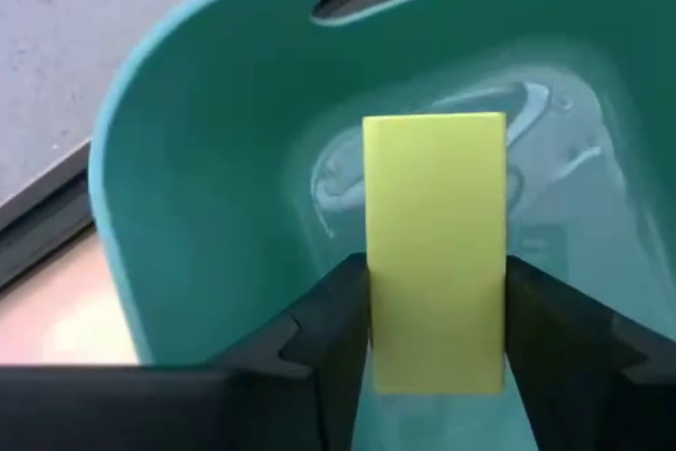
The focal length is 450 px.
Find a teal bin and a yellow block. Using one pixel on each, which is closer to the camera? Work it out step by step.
Teal bin: pixel (629, 179), depth: about 14.6 cm
Yellow block: pixel (433, 154), depth: about 8.9 cm
Compare the depths: 8.9 < 14.6
Answer: yellow block
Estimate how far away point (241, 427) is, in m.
0.040
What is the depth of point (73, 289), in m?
0.169
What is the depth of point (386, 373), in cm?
9.7
